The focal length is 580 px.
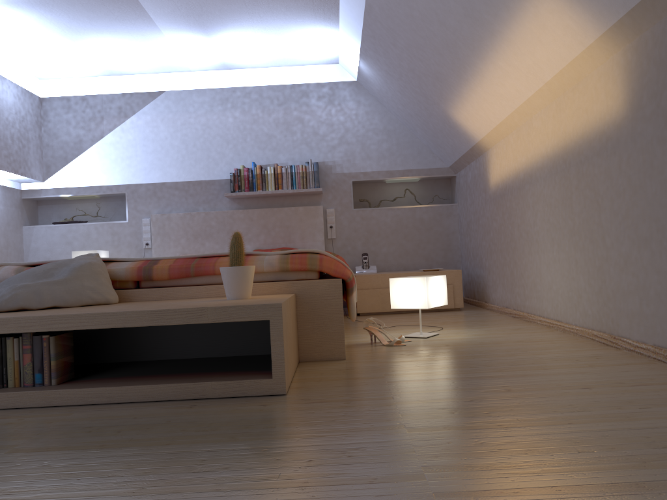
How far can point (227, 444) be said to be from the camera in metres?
1.40

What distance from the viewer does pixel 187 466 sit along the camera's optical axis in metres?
1.27

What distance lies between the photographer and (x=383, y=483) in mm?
1111

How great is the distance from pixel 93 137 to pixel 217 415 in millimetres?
4696

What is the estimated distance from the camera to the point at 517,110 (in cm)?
351

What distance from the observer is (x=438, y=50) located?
3.68 meters

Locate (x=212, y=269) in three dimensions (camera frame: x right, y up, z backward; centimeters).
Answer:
(-56, -9, -266)

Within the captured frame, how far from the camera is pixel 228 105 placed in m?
5.64

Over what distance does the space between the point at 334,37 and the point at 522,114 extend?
6.98 feet

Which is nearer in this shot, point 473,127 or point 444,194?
point 473,127

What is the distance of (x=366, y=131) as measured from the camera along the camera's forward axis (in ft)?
18.5

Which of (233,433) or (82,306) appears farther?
(82,306)

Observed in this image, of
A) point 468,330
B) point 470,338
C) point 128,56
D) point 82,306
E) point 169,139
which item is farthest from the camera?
point 169,139

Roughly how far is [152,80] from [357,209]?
237cm

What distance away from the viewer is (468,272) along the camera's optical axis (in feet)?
17.5

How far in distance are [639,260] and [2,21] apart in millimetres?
4579

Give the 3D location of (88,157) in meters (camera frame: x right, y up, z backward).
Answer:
(-2.39, 0.90, -5.64)

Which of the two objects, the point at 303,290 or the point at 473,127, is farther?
the point at 473,127

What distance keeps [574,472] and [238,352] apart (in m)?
1.61

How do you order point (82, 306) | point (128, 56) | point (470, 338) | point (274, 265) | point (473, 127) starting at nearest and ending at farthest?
point (82, 306) → point (274, 265) → point (470, 338) → point (473, 127) → point (128, 56)

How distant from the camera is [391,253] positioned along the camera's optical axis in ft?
18.4

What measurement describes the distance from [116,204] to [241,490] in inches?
209

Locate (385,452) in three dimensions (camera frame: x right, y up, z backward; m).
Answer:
(0.12, -0.45, -1.29)
